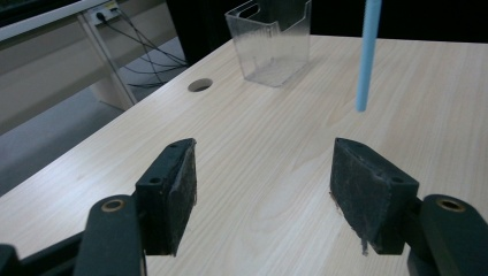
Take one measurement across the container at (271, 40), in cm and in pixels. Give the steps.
Real span ≈ 12.5 cm
Edge pixels: (234, 43), (309, 43)
Span in pixels = 309 - 234 = 75 px
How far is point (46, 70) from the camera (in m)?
1.109
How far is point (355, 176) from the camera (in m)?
0.085
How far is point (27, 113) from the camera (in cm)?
110.5
